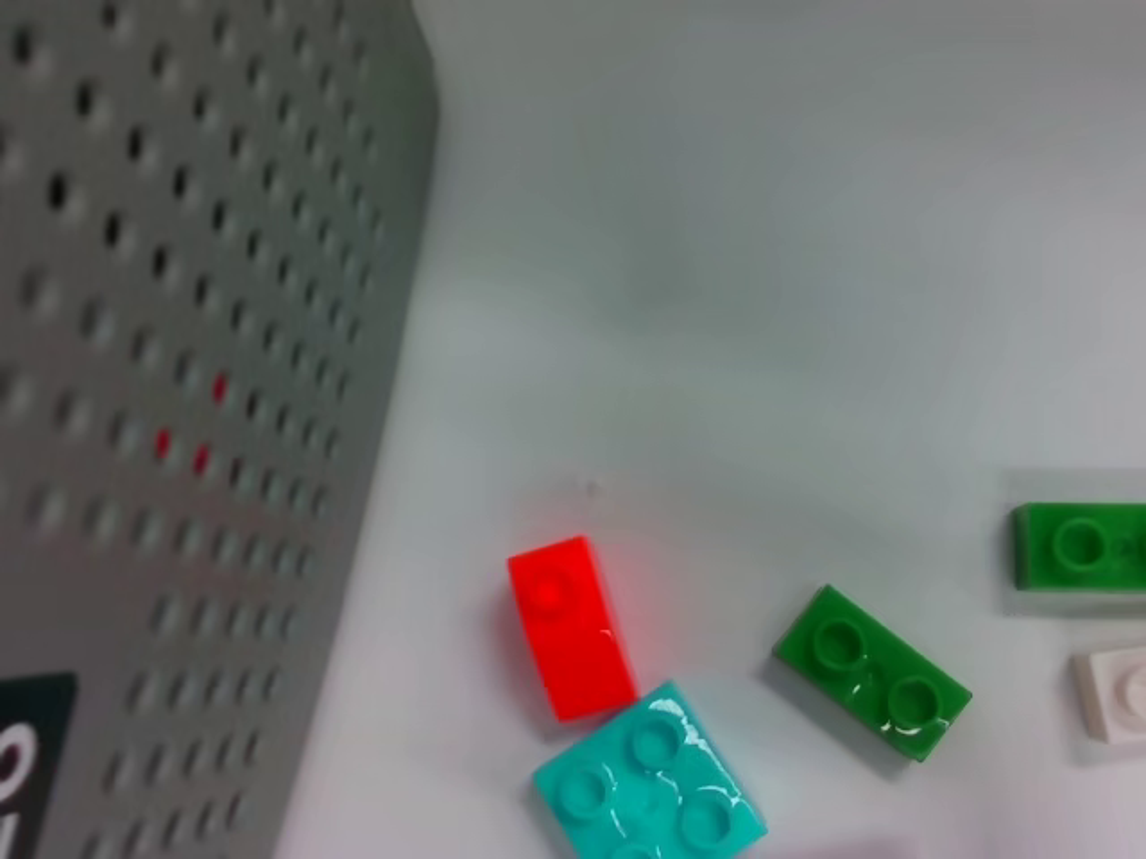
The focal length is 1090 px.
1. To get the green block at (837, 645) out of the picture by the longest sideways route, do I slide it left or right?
left
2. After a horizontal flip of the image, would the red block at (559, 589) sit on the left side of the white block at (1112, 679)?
no
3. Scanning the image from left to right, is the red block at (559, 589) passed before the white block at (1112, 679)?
yes
